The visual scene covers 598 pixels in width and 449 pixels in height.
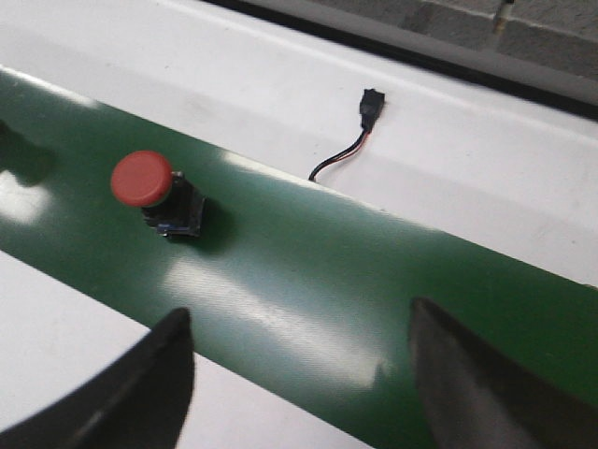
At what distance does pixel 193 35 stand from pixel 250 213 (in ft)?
0.857

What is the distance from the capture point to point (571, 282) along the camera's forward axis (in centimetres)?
29.0

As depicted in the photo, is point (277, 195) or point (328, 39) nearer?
point (277, 195)

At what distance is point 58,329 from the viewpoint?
39.9cm

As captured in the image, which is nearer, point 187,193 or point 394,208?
point 187,193

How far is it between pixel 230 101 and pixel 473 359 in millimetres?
413

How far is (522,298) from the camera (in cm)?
29.1

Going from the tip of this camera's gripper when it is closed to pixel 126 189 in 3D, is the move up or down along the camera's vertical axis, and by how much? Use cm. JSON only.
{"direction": "up", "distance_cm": 4.6}

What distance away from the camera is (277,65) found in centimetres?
46.8

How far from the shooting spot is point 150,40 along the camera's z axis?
19.68 inches

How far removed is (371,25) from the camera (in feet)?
1.419

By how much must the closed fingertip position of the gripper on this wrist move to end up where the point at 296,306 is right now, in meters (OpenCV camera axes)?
(-0.004, 0.030, 0.193)

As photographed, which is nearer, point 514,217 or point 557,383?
point 557,383

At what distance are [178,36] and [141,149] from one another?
0.630 feet

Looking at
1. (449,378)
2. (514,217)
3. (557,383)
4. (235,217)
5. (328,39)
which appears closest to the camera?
(449,378)

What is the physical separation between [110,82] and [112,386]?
0.471 metres

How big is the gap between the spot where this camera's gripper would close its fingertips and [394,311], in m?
0.195

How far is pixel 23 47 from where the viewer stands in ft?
1.695

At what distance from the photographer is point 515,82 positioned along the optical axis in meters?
0.415

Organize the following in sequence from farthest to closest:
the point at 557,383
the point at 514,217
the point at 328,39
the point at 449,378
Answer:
the point at 328,39, the point at 514,217, the point at 557,383, the point at 449,378

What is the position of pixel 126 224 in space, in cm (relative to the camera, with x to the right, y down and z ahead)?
(-13.2, 0.8, 34.6)

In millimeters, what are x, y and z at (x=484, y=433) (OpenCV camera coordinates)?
(30, 35, 75)

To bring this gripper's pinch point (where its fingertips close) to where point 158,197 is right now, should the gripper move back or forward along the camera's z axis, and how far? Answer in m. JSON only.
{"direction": "forward", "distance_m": 0.141}

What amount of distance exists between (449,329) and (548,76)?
0.370 m

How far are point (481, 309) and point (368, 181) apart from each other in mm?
156

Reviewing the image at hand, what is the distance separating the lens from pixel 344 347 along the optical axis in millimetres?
297

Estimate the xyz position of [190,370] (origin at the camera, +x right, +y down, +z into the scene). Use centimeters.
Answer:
(-2.6, 3.6, 10.8)
